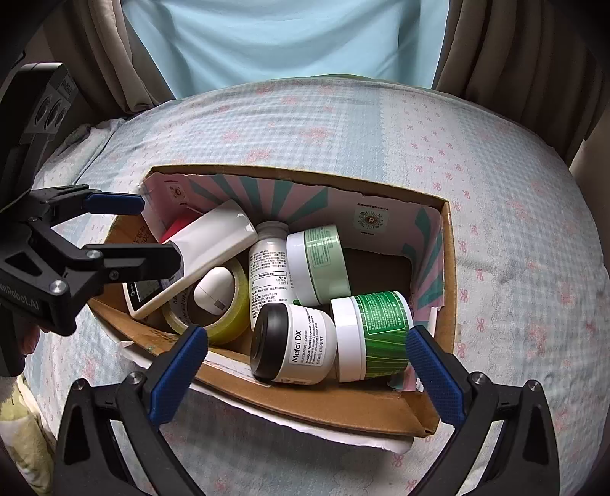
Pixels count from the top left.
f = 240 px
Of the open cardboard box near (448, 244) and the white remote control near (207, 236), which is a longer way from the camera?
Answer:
the white remote control
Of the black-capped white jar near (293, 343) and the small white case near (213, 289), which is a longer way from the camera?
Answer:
the small white case
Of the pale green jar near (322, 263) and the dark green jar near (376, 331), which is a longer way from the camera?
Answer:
the pale green jar
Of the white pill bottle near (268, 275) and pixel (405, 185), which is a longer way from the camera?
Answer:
pixel (405, 185)
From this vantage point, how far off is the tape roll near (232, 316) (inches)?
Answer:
roughly 7.4 inches
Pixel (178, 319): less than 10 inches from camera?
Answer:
yes
